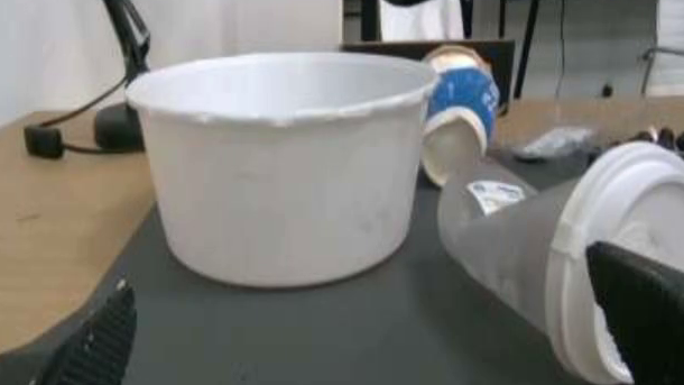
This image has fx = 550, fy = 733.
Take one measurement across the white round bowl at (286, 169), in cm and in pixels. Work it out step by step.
True span ≈ 17.2 cm
Opposite edges: (151, 173), (417, 166)
Span in the image = √((417 - 151)² + (173 - 166)²) = 266 px
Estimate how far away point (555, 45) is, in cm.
270.3
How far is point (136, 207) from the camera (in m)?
0.480
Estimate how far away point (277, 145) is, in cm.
29.9
